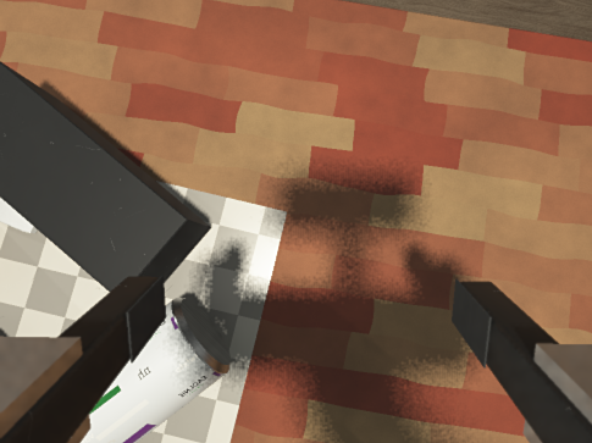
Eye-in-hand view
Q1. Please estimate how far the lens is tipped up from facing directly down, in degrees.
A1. 6

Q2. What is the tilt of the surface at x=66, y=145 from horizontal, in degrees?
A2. 0

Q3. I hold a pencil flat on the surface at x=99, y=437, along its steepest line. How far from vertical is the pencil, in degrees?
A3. 66

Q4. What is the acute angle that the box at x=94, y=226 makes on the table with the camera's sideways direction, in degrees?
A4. 40

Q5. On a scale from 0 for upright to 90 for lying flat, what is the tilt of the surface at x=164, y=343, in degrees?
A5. 72

